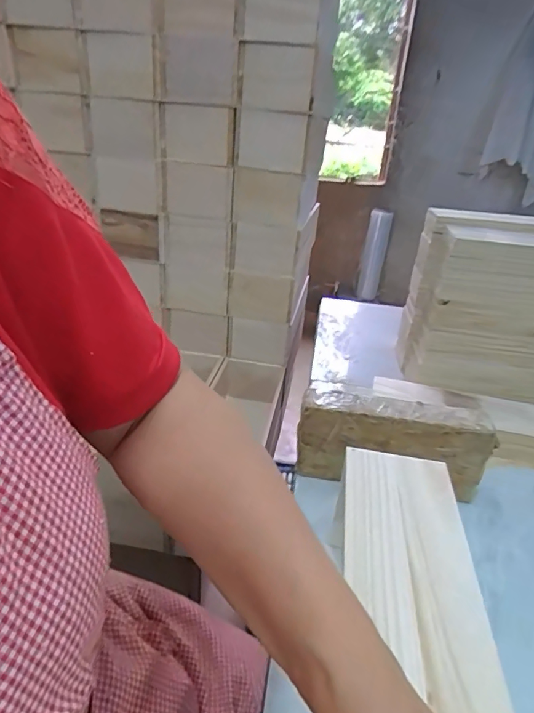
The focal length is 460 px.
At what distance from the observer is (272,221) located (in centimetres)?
81.7

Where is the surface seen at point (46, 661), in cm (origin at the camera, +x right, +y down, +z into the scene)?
(-8.4, 11.6, 17.5)

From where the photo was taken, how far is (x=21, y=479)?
0.18 meters

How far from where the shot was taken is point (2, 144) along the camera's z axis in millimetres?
189

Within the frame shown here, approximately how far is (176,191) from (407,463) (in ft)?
2.11

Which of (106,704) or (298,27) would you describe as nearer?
(106,704)

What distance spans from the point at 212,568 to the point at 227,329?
0.70m

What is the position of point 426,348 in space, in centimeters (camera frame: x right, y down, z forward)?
(24.9, -1.3, 71.5)

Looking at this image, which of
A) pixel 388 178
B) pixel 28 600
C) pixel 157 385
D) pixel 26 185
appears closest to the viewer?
pixel 28 600

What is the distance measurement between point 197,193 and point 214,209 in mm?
41

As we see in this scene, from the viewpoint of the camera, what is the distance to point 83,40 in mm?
719

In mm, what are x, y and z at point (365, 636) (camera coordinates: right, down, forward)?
(43, 121, 199)

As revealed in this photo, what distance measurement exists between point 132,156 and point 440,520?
75.0cm

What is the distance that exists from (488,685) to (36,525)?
24.3 cm

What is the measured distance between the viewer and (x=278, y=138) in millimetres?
753

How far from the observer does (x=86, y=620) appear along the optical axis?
0.20 meters

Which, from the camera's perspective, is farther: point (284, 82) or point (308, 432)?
point (284, 82)

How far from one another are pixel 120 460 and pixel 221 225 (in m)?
0.62

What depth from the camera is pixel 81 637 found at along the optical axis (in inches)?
7.63

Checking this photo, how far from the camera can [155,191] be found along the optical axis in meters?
0.82

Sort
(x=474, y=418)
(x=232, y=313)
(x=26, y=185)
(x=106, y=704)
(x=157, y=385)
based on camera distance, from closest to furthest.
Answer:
(x=26, y=185)
(x=157, y=385)
(x=106, y=704)
(x=474, y=418)
(x=232, y=313)

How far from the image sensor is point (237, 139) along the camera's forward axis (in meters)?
0.78

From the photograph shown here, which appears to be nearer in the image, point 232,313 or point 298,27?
point 298,27
